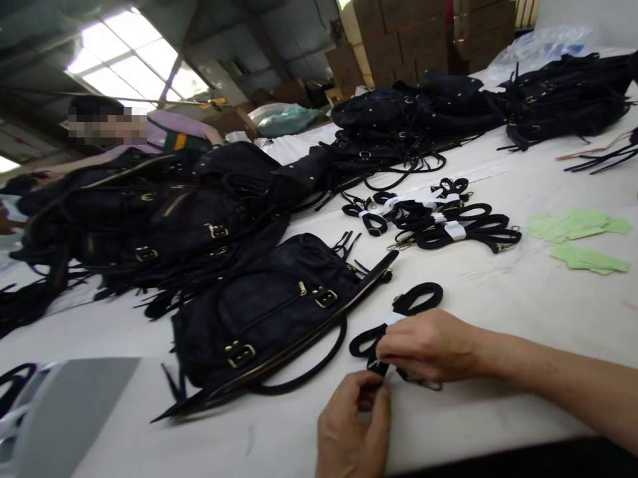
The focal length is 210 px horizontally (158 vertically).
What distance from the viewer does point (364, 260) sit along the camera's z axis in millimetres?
421

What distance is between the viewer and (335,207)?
623 millimetres

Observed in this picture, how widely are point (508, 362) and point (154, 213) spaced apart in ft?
2.45

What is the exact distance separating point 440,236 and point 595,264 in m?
0.23

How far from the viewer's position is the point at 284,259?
45.7 centimetres

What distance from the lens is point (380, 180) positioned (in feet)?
2.04

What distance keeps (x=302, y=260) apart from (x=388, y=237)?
192 millimetres

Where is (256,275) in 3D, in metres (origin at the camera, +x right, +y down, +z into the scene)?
(-0.116, 0.095, 0.465)

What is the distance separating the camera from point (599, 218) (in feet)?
0.78

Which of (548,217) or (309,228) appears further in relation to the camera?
(309,228)

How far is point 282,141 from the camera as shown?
1.31m

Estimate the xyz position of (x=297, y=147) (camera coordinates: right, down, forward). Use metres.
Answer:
(-0.104, -0.655, 1.196)

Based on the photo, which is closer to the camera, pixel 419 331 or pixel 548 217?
pixel 419 331

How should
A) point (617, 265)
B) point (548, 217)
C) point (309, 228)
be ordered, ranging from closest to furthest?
1. point (617, 265)
2. point (548, 217)
3. point (309, 228)

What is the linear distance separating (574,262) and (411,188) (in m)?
0.40

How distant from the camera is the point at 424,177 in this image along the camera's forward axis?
0.54 meters

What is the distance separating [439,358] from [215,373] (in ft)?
1.08

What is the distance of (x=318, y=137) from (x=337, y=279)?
126.9cm

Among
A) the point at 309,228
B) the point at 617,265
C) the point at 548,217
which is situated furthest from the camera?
the point at 309,228

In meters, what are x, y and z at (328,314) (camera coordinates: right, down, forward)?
(0.018, 0.163, 0.348)

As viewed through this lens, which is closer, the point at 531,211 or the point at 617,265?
the point at 617,265

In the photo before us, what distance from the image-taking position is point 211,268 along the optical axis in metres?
0.53

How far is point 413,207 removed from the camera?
1.400ft
